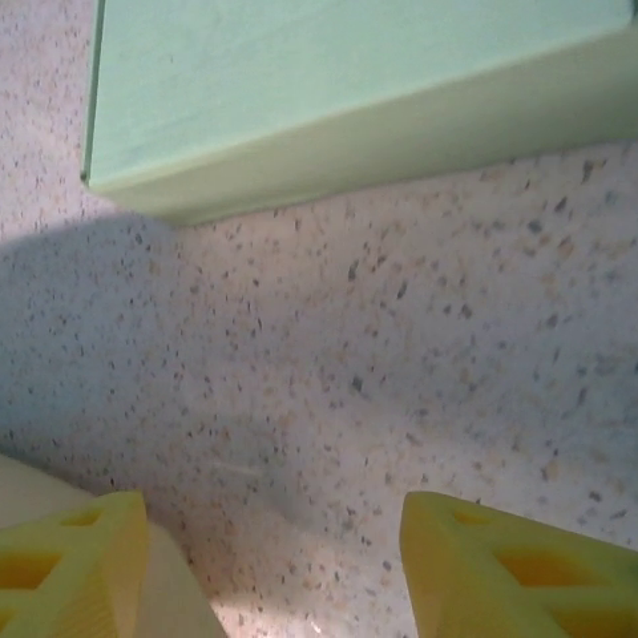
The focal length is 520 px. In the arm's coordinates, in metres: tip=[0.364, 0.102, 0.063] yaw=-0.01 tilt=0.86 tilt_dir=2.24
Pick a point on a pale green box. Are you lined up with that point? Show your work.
Pale green box: at (231, 106)
Where the gripper would land if lowered straight down: (393, 484)
Error right in the picture: about -0.018 m
Error up in the picture: about 0.092 m
Picture right, in the arm's axes = (cos(yaw), sin(yaw)) = (cos(-0.01), sin(-0.01)) = (1.000, -0.010)
Picture up, in the arm's axes = (-sin(yaw), cos(yaw)) = (0.010, 1.000)
Move = error right * picture right + error up * picture up = -0.018 * (1.000, -0.010) + 0.092 * (0.010, 1.000) = (-0.017, 0.092) m
New position = tip + move = (0.364, 0.102) + (-0.017, 0.092) = (0.347, 0.194) m
Distance to move = sqrt((-0.017)^2 + 0.092^2) = 0.094 m
Lined up (within 0.02 m)? 0.094 >= 0.02, so no
